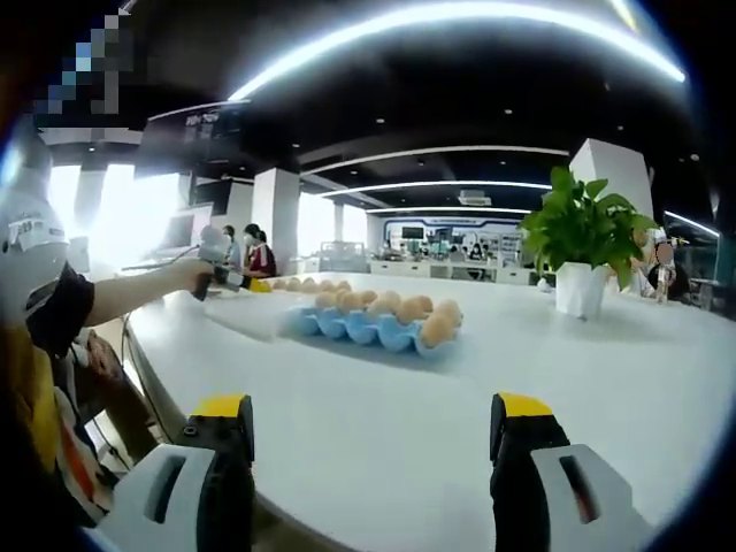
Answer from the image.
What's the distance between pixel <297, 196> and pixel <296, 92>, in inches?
103.1 inches.
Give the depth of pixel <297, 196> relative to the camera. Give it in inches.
178.0 inches.
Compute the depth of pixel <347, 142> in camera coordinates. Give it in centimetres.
330.2 centimetres.
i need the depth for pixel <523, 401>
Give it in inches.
3.3 inches.
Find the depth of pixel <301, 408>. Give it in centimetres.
17.5 centimetres.
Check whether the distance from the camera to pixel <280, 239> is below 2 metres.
Nope.
